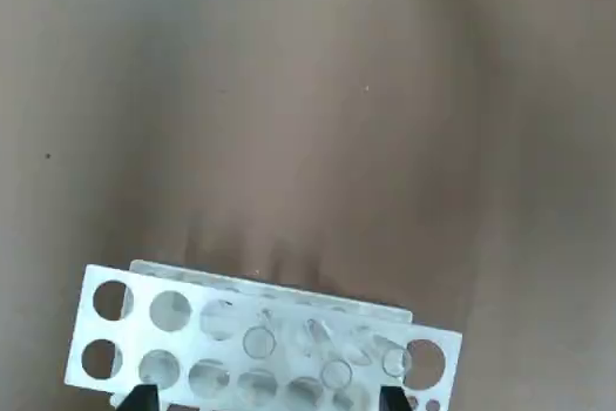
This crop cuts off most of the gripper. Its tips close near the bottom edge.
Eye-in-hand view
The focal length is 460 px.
Query: my fingertips and the rack at (105,329), less than 6 cm apart? True or false?
Result: False.
